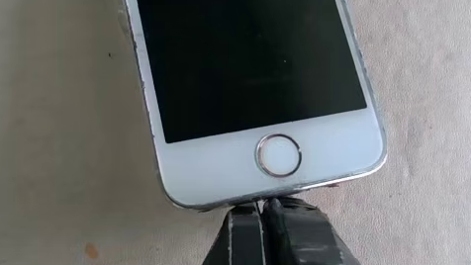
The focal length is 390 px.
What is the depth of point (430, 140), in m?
0.120
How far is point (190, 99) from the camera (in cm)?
9.1
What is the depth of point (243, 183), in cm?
9.1
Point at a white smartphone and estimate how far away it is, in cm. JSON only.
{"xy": [258, 94], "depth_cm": 9.5}
